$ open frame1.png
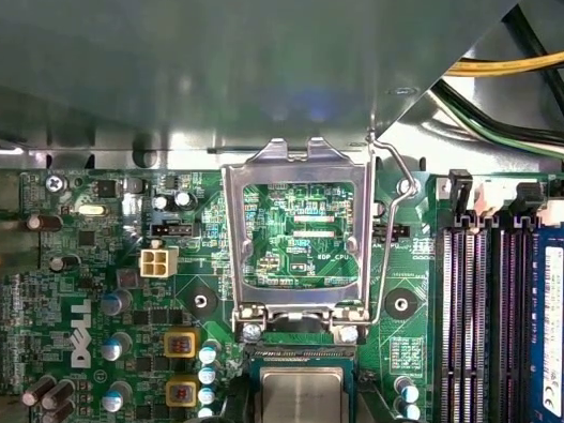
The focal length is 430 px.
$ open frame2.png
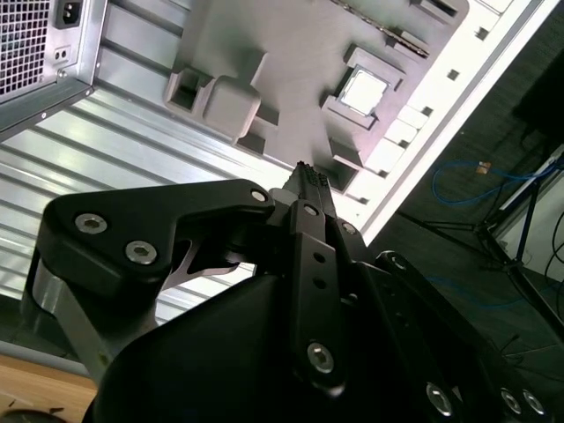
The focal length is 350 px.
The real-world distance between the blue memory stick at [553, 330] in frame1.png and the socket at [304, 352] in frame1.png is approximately 0.083 m.
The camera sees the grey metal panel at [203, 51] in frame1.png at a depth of 0.072 m.
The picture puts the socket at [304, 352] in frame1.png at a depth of 0.153 m.
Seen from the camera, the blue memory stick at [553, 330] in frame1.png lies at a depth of 0.136 m.
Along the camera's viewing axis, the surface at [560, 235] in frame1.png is 0.137 m out.
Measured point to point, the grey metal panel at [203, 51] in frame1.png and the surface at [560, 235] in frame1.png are 0.127 m apart.
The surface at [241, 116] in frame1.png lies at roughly 0.114 m from the camera.
